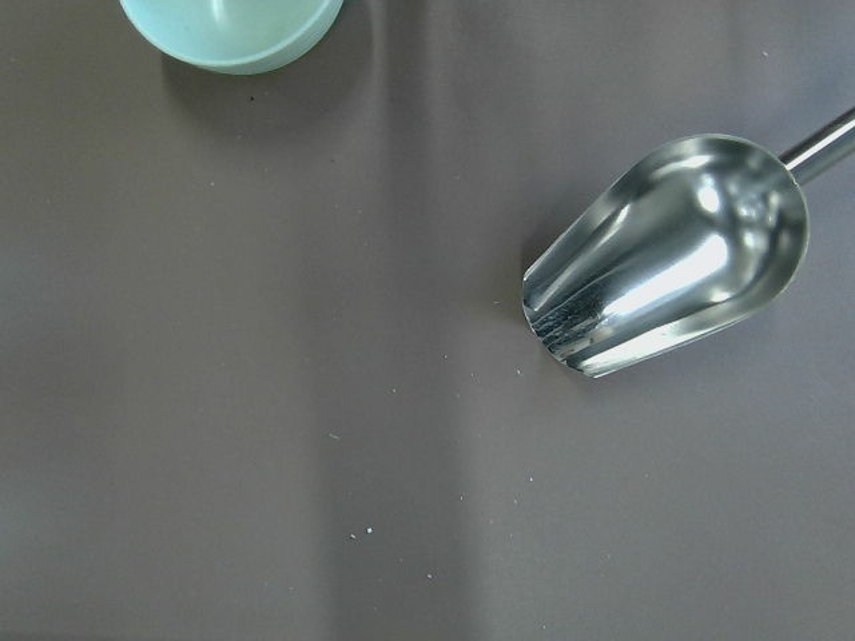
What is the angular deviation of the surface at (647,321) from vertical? 82 deg
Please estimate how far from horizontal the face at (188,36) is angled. 65 deg
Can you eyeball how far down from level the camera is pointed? 82 deg
